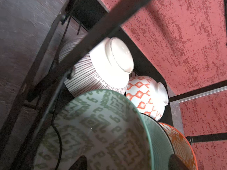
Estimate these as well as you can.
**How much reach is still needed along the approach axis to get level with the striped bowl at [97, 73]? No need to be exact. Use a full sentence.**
Measured along the approach axis, the fingertips are short of the striped bowl at [97, 73] by 76 mm.

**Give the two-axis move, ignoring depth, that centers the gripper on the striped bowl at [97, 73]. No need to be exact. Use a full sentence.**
The horizontal and vertical correction to target the striped bowl at [97, 73] is 33 mm left and 46 mm up.

